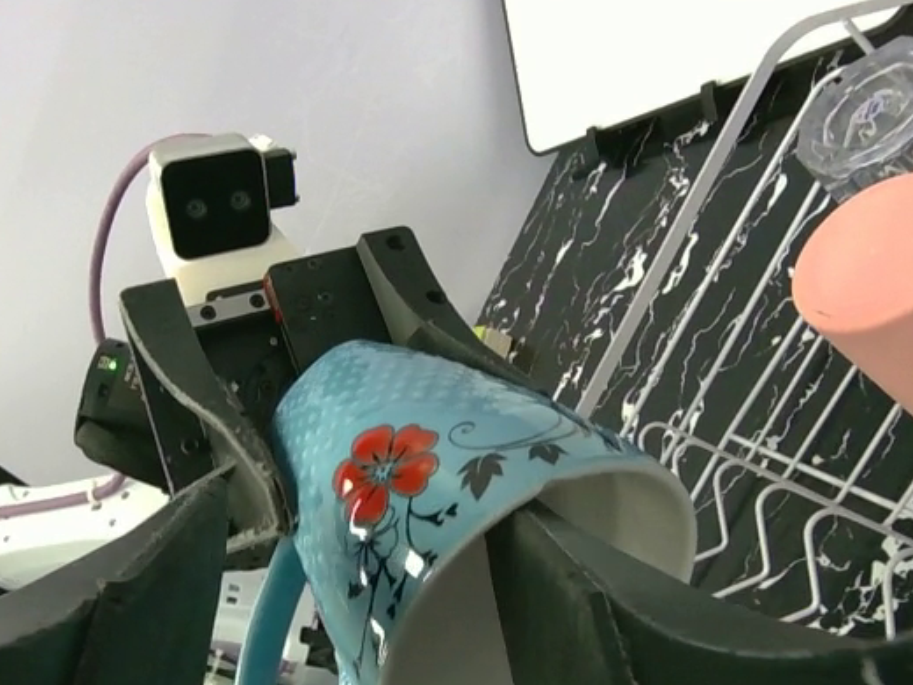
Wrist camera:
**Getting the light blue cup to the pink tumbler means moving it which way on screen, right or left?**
right

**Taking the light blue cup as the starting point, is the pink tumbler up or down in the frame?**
up

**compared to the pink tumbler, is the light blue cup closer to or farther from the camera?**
closer

